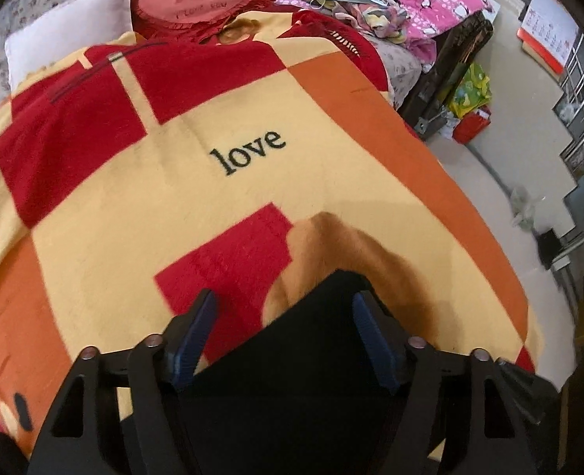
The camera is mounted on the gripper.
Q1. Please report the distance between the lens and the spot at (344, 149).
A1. 17.7 centimetres

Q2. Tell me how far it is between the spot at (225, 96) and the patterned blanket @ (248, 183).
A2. 8.1 centimetres

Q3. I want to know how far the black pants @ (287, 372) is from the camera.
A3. 9.9 centimetres

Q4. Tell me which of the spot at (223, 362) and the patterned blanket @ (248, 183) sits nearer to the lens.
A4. The spot at (223, 362)

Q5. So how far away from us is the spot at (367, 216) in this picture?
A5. 15.8 centimetres

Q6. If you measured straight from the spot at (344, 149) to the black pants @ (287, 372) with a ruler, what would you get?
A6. 15.8 centimetres

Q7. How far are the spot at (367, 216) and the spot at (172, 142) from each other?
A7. 14.8 centimetres

